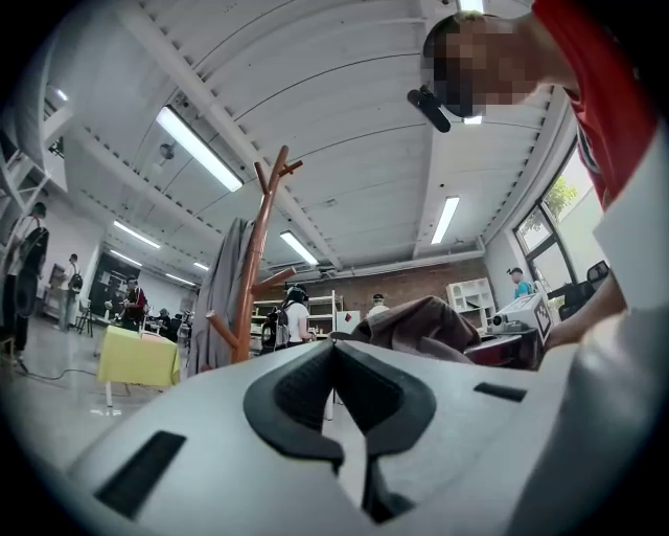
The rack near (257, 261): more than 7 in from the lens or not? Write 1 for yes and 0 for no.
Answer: 1
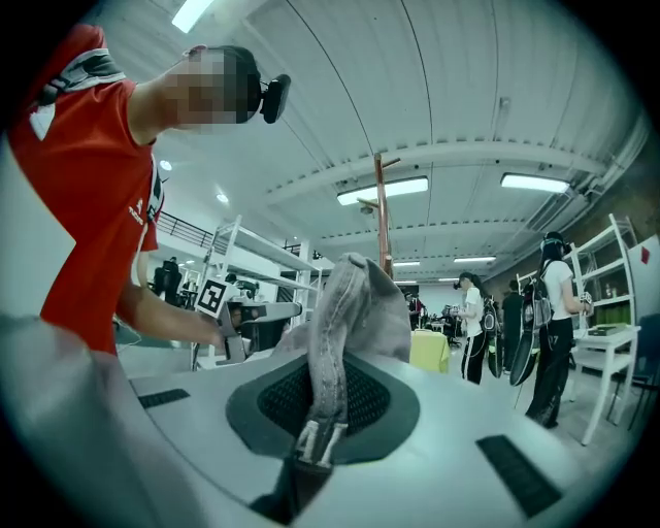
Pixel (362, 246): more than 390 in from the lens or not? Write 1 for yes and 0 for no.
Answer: 0
